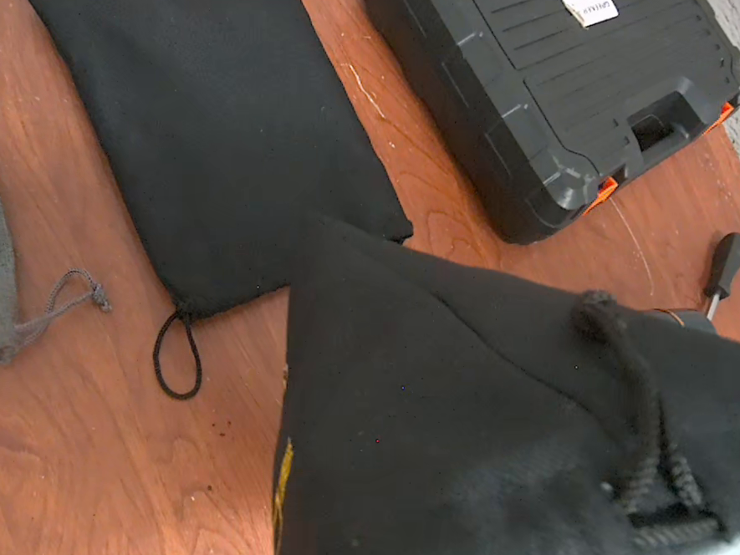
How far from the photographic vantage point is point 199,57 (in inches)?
17.45

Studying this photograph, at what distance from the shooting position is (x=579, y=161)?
0.48 m

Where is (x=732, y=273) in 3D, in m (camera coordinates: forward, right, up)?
(0.615, 0.384, -0.001)

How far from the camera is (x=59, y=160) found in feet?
1.26

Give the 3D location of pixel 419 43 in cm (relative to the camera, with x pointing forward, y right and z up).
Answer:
(51.4, 4.1, 18.0)

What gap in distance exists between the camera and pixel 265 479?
35.6cm

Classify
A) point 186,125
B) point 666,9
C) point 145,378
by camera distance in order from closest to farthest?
point 145,378 < point 186,125 < point 666,9

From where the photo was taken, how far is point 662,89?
0.57 meters

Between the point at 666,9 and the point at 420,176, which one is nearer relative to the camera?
the point at 420,176

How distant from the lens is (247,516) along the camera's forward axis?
0.34 metres

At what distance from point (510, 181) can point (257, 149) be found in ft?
0.68

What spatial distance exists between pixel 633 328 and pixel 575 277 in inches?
17.31

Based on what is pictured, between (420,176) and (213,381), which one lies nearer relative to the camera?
(213,381)

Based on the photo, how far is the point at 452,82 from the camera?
500mm

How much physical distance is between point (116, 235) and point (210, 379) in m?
0.11

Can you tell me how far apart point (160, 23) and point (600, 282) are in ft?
1.42

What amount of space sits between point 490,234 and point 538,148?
8.0cm

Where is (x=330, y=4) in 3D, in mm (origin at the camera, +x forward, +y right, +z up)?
(539, -36, 219)

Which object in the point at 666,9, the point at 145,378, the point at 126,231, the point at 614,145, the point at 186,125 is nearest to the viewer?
the point at 145,378

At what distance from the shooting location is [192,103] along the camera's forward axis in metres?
0.42

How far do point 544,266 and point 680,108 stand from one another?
213mm

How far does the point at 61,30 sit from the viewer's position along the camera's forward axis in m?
0.41
